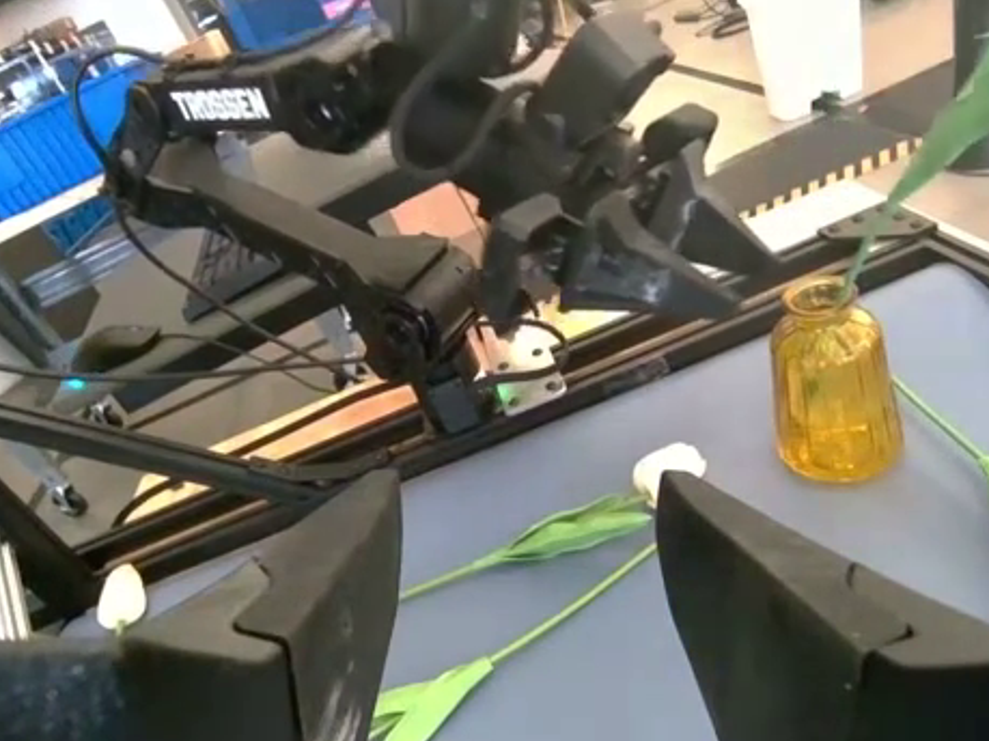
In real life, the yellow vase is about 11.2 cm long.
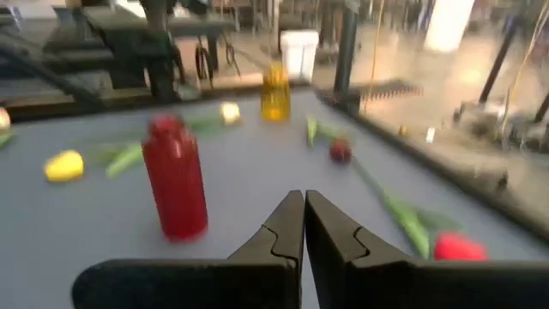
In real life, the red vase at 170,147 is about 13.4 cm long.
